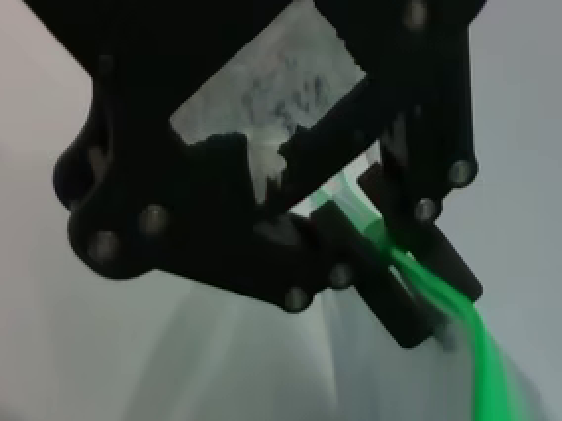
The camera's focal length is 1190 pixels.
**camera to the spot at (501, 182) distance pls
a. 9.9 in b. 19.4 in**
b.

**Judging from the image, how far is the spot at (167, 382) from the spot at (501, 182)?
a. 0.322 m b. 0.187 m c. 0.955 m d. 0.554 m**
b.

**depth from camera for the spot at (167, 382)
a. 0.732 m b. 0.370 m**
b.

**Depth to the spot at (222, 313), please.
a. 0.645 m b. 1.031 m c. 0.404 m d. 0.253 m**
c.

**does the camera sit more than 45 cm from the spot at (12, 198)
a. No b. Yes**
a.

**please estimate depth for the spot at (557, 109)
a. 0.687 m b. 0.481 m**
b.

